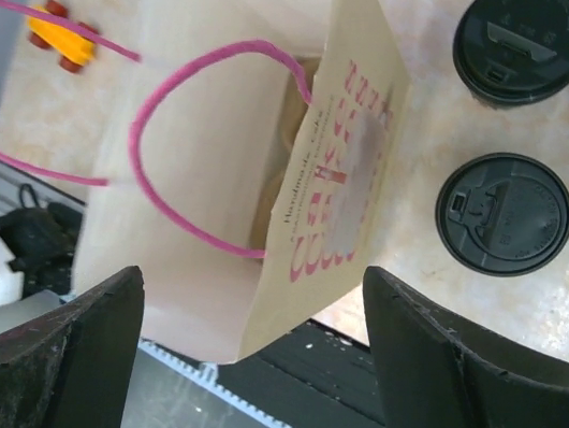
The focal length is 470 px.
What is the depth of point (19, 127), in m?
0.650
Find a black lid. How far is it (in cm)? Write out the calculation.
Pixel: (504, 205)
Edges: (504, 153), (504, 275)
Size in pixels = 275 - 153 = 122 px
Actual size ≈ 8.6 cm
Depth = focal length × actual size / size in pixels = 470 × 8.6 / 122 = 33.1 cm
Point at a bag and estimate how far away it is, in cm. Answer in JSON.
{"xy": [250, 155], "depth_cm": 42.3}
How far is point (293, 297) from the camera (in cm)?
27.5
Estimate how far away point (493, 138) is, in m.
0.433
